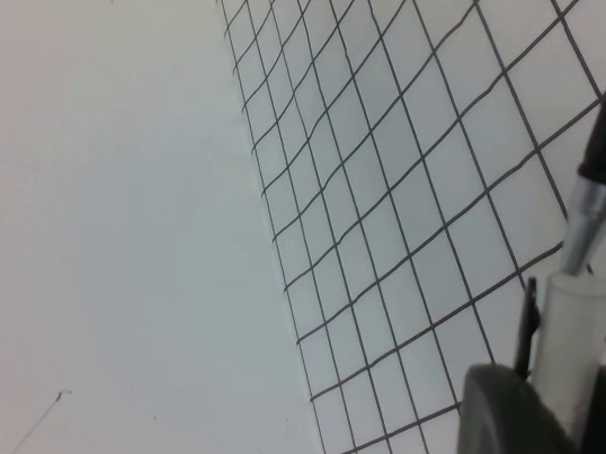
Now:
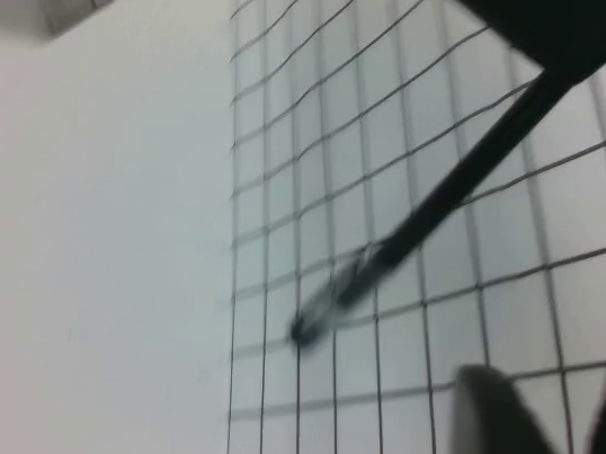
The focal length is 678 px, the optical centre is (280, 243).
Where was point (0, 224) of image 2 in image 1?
[51, 337]
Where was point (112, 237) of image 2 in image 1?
[156, 317]
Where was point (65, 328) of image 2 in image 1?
[136, 415]
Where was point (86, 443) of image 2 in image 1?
out of view
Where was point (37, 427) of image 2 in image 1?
out of view
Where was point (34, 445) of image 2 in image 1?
out of view
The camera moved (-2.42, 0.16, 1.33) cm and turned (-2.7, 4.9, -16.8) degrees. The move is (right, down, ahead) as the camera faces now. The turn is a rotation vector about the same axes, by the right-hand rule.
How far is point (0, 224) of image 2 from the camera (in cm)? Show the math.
Same point in image 1: (51, 337)
Lens distortion: small
Corrected for the turn = (51, 337) rotated by (2.7, -4.9, 16.8) degrees = (-28, 227)
Parallax in x = -28 − 0 = -28 px
Pixels from centre = -28 − 280 = -308 px
Depth = (focal length × move right − pixels from centre × move ahead) ÷ parallax = (678 × (-2.42) − (-308) × 1.33) ÷ (-28) = (-1640.76 − (-409.64)) ÷ (-28) = -1231.12 ÷ (-28) = 44.0 cm
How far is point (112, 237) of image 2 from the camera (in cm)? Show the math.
Same point in image 1: (156, 317)
Lens distortion: small
Corrected for the turn = (156, 317) rotated by (2.7, -4.9, 16.8) degrees = (84, 238)
Parallax in x = 84 − 112 = -28 px
Pixels from centre = 84 − 280 = -196 px
Depth = (focal length × move right − pixels from centre × move ahead) ÷ parallax = (678 × (-2.42) − (-196) × 1.33) ÷ (-28) = (-1640.76 − (-260.68)) ÷ (-28) = -1380.08 ÷ (-28) = 49.3 cm
